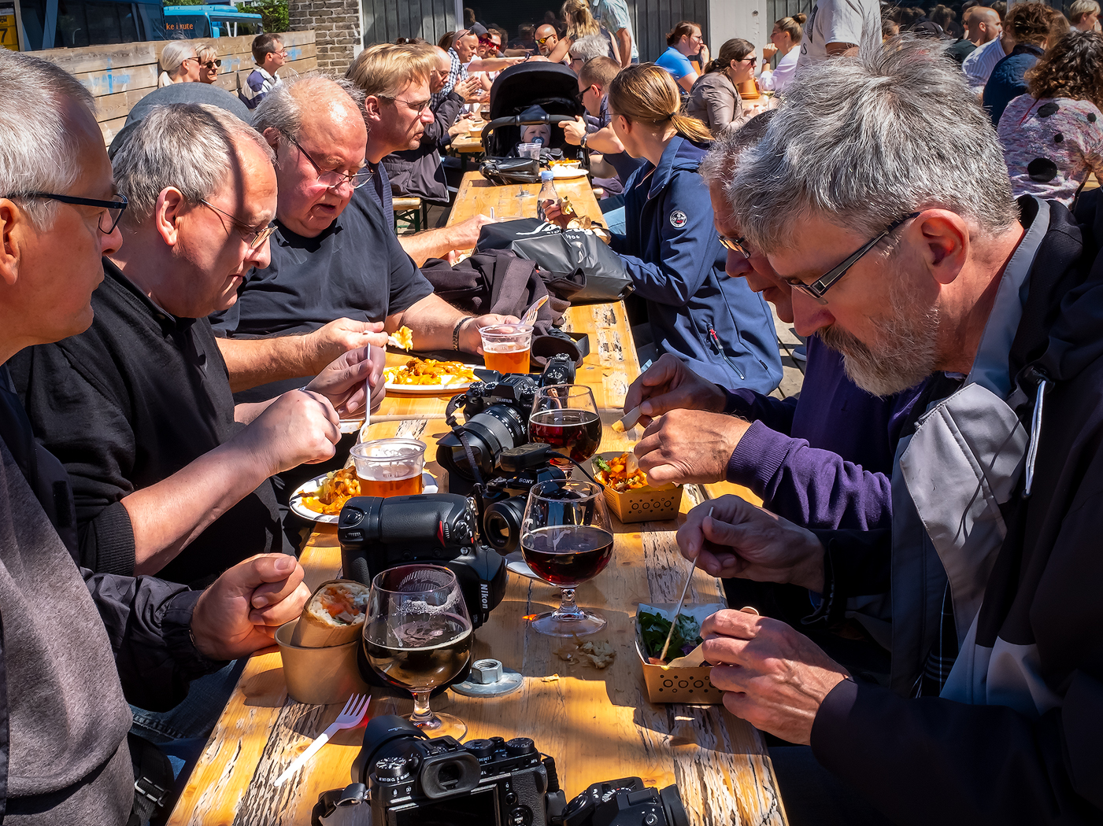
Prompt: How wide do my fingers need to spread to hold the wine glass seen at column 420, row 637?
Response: 83 mm

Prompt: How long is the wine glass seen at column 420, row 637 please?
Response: 134 mm

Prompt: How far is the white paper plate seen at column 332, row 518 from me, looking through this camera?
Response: 1457 mm

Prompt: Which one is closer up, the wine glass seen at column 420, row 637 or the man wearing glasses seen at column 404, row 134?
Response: The wine glass

